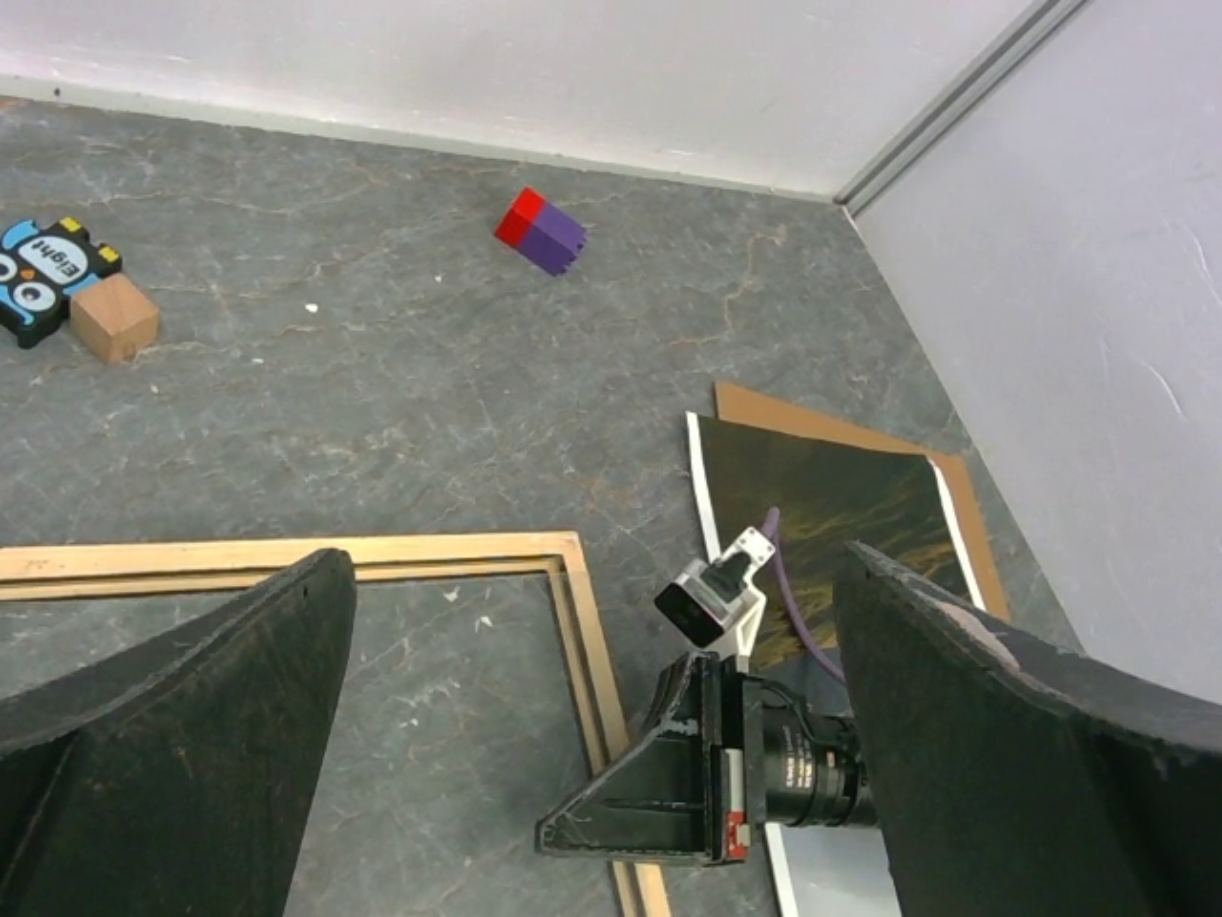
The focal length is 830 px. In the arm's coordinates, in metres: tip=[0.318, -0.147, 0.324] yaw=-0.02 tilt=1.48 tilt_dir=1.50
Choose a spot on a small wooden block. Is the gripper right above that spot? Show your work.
Small wooden block: at (113, 310)
Spot straight below the gripper: (276, 831)
Offset right in the picture ≈ -0.135 m
Offset up in the picture ≈ 0.234 m
Picture right, in the arm's axes = (cos(yaw), sin(yaw)) = (cos(-0.02), sin(-0.02)) = (1.000, -0.020)
Picture up, in the arm's axes = (-sin(yaw), cos(yaw)) = (0.020, 1.000)
Move = offset right × picture right + offset up × picture up = -0.135 × (1.000, -0.020) + 0.234 × (0.020, 1.000) = (-0.130, 0.237) m
Target = tip + move = (0.318, -0.147) + (-0.130, 0.237) = (0.188, 0.090) m
Length of the move = √((-0.130)² + 0.237²) = 0.270 m
Lined up (within 0.02 m)? 0.270 ≥ 0.02, so no
